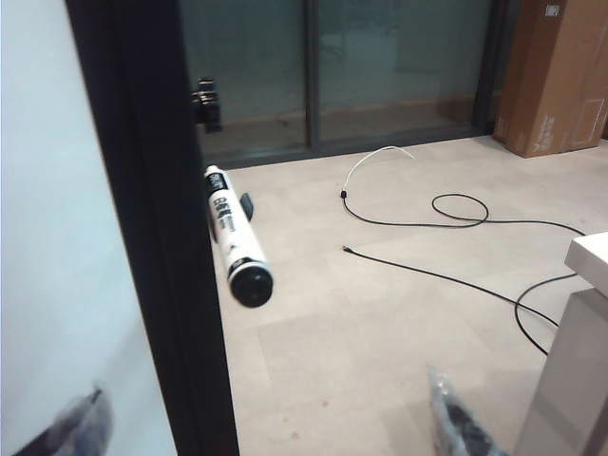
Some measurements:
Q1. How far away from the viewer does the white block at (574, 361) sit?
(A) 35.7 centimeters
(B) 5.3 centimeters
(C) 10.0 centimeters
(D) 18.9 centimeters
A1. A

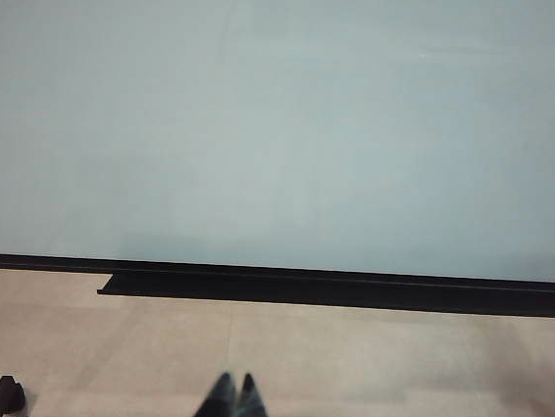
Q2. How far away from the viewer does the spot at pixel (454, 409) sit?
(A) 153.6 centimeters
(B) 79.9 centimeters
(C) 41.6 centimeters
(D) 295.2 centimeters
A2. C

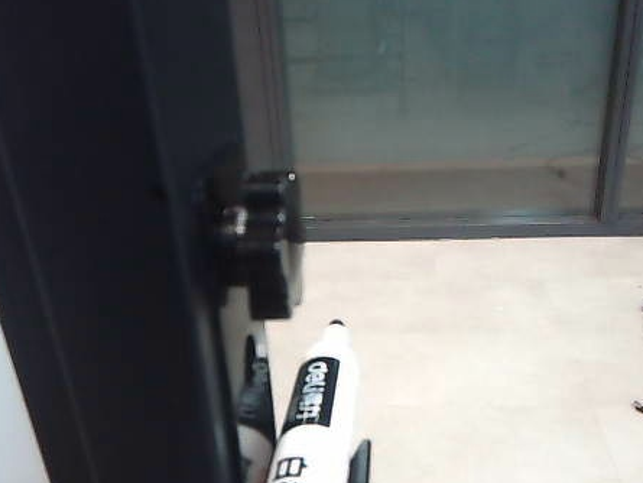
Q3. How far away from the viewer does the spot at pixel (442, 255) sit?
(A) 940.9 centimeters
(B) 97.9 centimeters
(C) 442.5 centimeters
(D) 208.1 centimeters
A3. D

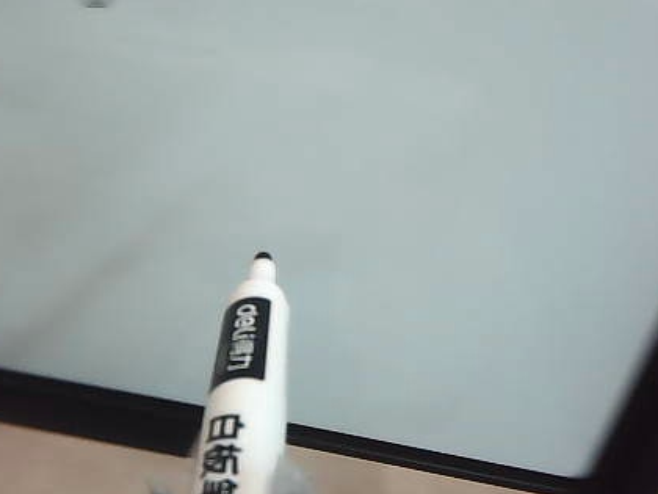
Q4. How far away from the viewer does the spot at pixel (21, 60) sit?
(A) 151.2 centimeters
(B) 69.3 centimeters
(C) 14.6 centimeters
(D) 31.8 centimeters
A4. D

